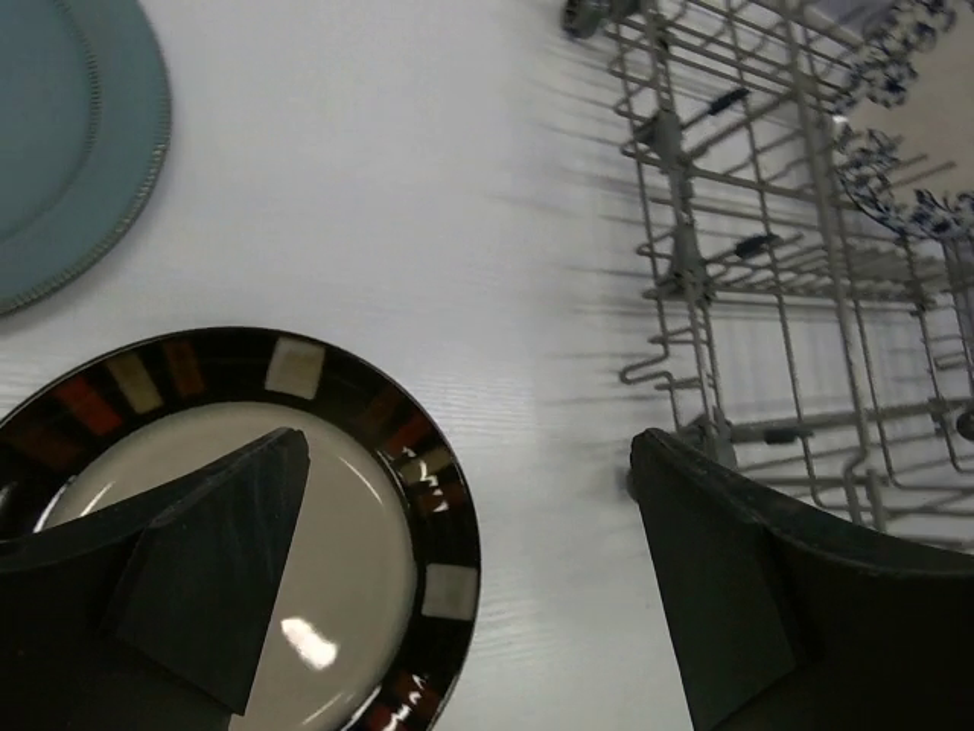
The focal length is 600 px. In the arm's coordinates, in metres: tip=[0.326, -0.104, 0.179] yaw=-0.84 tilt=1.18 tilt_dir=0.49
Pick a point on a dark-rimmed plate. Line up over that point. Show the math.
Dark-rimmed plate: at (157, 381)
Where the gripper would land: (316, 473)
Error right in the image ≈ -0.071 m
Error up in the image ≈ 0.035 m
Image right, in the arm's axes = (cos(yaw), sin(yaw)) = (cos(-0.84), sin(-0.84)) = (0.667, -0.745)
Image up, in the arm's axes = (-sin(yaw), cos(yaw)) = (0.745, 0.667)
Move = error right × image right + error up × image up = -0.071 × (0.667, -0.745) + 0.035 × (0.745, 0.667) = (-0.021, 0.076) m
New position = tip + move = (0.326, -0.104) + (-0.021, 0.076) = (0.305, -0.028) m
Length of the move = √((-0.021)² + 0.076²) = 0.079 m
Lined up before the move (within 0.02 m)? 0.079 ≥ 0.02, so no
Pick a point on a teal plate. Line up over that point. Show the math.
Teal plate: at (85, 121)
Where the gripper would land: (316, 473)
Error right in the image ≈ -0.111 m
Error up in the image ≈ 0.146 m
Image right, in the arm's axes = (cos(yaw), sin(yaw)) = (cos(-0.84), sin(-0.84)) = (0.667, -0.745)
Image up, in the arm's axes = (-sin(yaw), cos(yaw)) = (0.745, 0.667)
Move = error right × image right + error up × image up = -0.111 × (0.667, -0.745) + 0.146 × (0.745, 0.667) = (0.035, 0.180) m
New position = tip + move = (0.326, -0.104) + (0.035, 0.180) = (0.361, 0.076) m
Length of the move = √(0.035² + 0.180²) = 0.183 m
Lined up before the move (within 0.02 m)? 0.183 ≥ 0.02, so no
